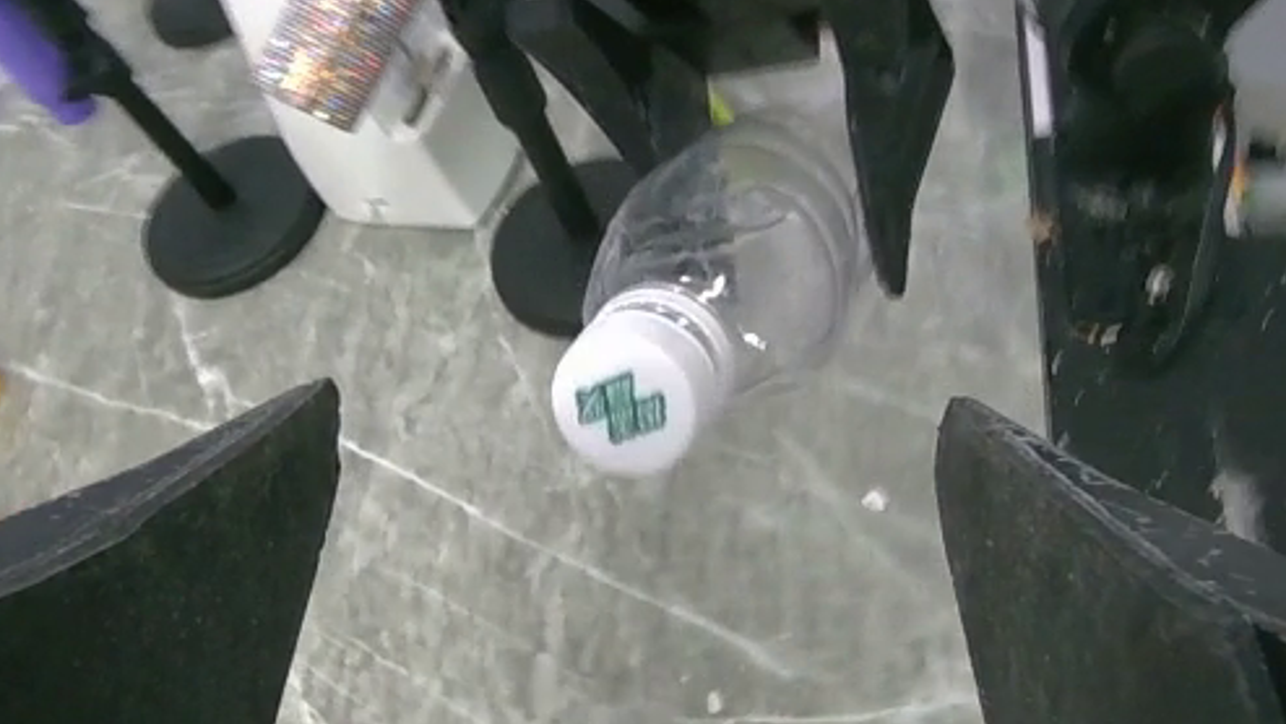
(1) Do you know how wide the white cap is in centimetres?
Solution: 2.8 cm
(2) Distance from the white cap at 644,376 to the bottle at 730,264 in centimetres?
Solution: 3.7 cm
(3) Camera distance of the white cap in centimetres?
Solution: 18.7 cm
